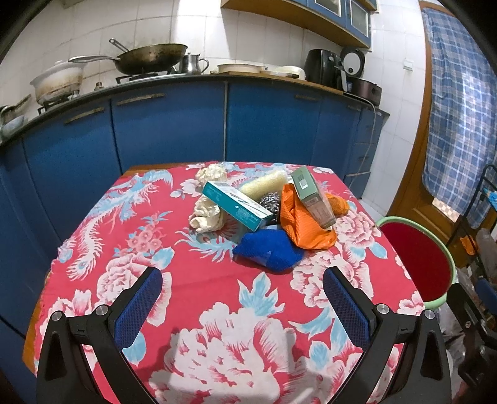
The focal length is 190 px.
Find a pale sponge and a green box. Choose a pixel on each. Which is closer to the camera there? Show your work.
Pale sponge: pixel (264, 185), depth ≈ 29.7 cm
Green box: pixel (314, 197), depth ≈ 22.7 cm
Compare the depths: 22.7 < 29.7
Closer: green box
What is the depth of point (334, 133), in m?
0.886
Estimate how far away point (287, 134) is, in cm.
76.6
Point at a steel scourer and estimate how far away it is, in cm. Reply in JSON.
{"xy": [270, 202], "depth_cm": 28.1}
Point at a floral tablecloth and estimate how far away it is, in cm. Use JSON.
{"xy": [199, 298], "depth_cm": 19.3}
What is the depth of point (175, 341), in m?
0.150
